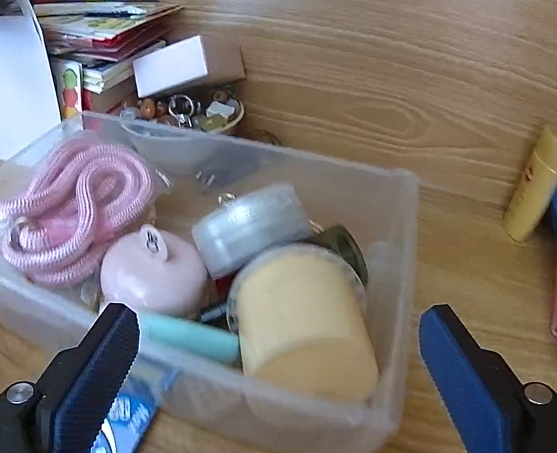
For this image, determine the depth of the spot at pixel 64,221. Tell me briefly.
The spot at pixel 64,221 appears at a camera distance of 20.7 cm.

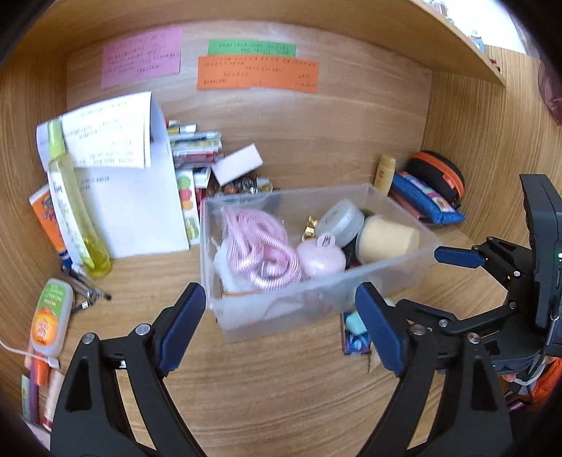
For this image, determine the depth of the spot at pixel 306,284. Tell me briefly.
The spot at pixel 306,284 appears at a camera distance of 15.7 cm.

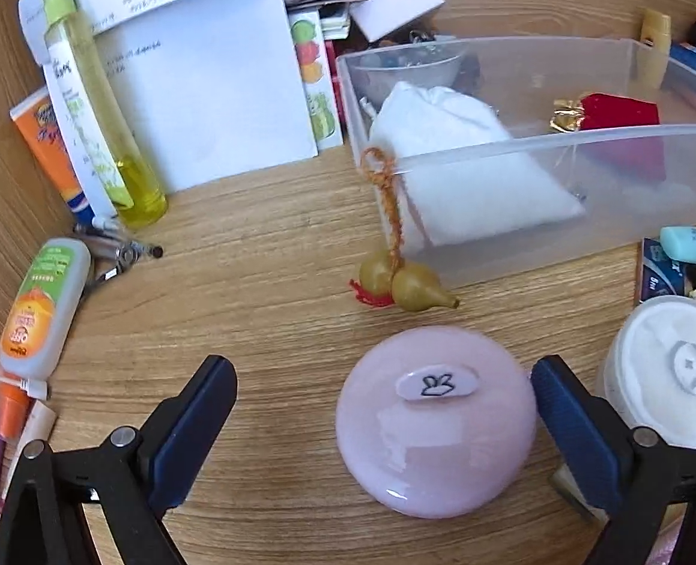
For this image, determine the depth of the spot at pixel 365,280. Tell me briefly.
The spot at pixel 365,280 appears at a camera distance of 13.3 cm.

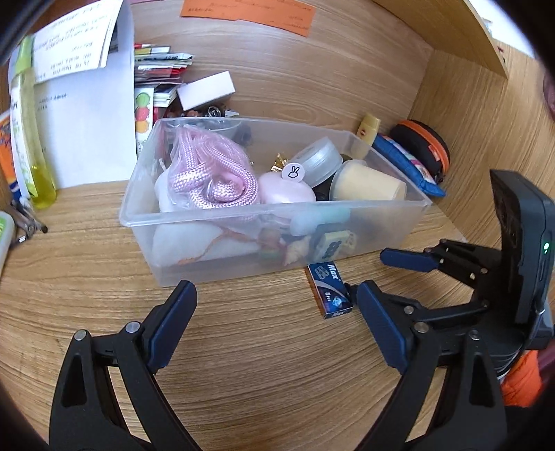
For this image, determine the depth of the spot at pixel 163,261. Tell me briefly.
The spot at pixel 163,261 appears at a camera distance of 11.7 cm.

